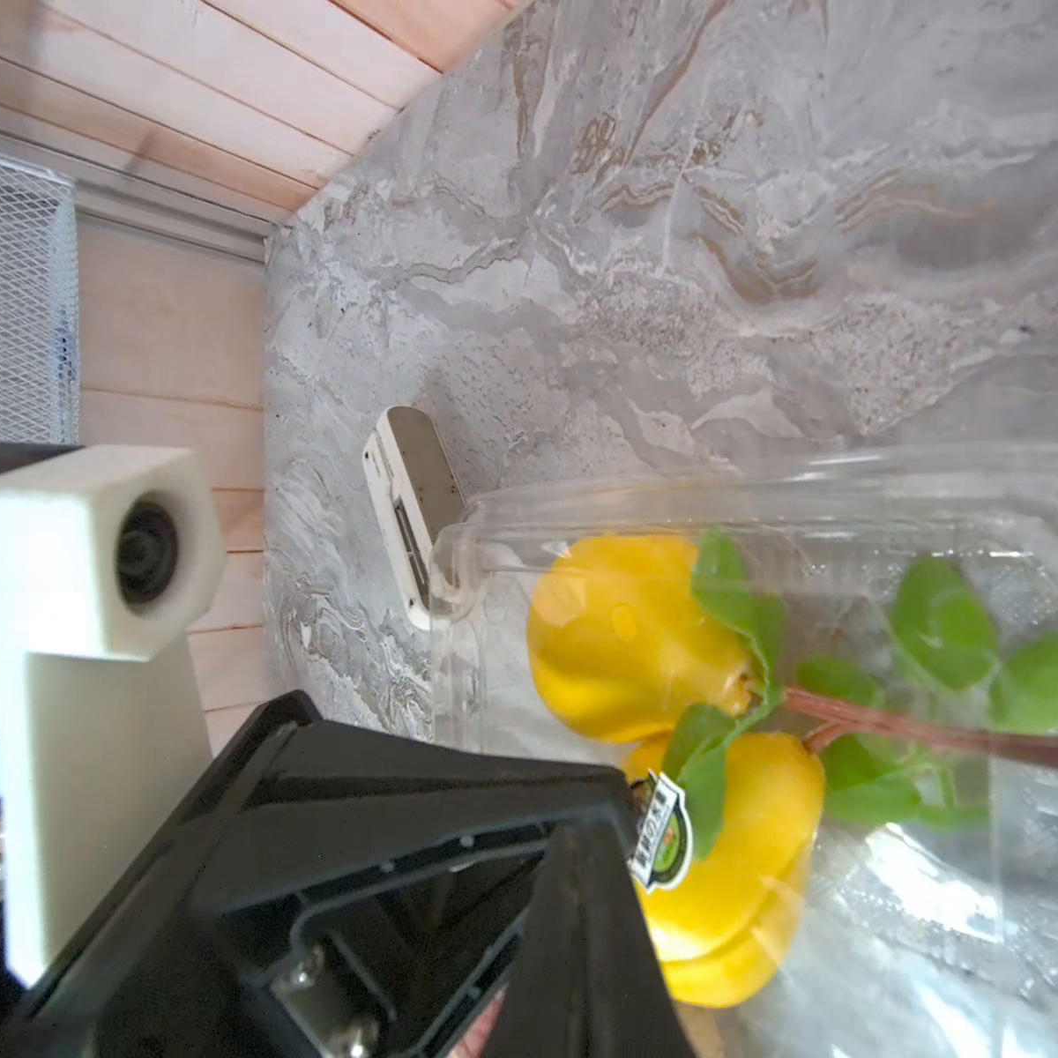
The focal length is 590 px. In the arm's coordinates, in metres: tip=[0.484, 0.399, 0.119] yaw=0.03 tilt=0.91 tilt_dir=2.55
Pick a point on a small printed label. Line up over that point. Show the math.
Small printed label: pixel (659, 829)
Spot straight below the gripper: (712, 795)
Offset right in the image: about -0.006 m
Offset up in the image: about -0.006 m
Image right, in the arm's axes = (cos(yaw), sin(yaw)) = (cos(0.03), sin(0.03)) = (1.000, 0.030)
Image up, in the arm's axes = (-sin(yaw), cos(yaw)) = (-0.030, 1.000)
Move = offset right * image right + offset up * image up = -0.006 * (1.000, 0.030) + (-0.006) * (-0.030, 1.000) = (-0.006, -0.006) m
New position = tip + move = (0.484, 0.399) + (-0.006, -0.006) = (0.478, 0.393) m
Length of the move = sqrt((-0.006)^2 + (-0.006)^2) = 0.008 m
Lined up before moving (within 0.02 m)? 0.008 < 0.02, so yes
